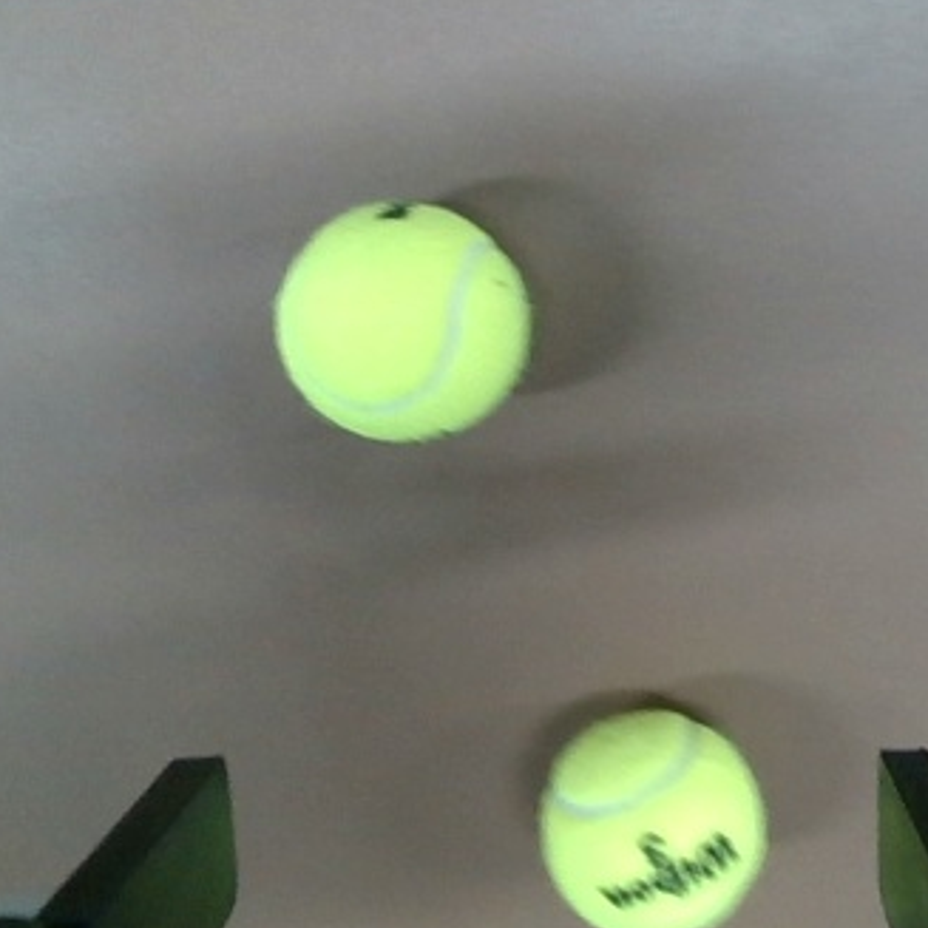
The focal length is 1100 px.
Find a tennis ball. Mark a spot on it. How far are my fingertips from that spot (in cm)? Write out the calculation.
Where the fingertips would meet: pixel (556, 776), depth: about 16.4 cm
Tennis ball: pixel (404, 322), depth: about 28.7 cm
Forward = object depth - fingertip depth = 28.7 - 16.4 = 12.3 cm
Right of the fingertips: about -4.8 cm
Down from the fingertips: about -7.4 cm
Total distance = sqrt(forward^2 + right^2 + down^2) = sqrt(12.3^2 + (-4.8)^2 + (-7.4)^2) = 15.1 cm
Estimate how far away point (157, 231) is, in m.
0.344
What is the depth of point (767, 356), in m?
0.341
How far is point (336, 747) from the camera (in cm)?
39.0
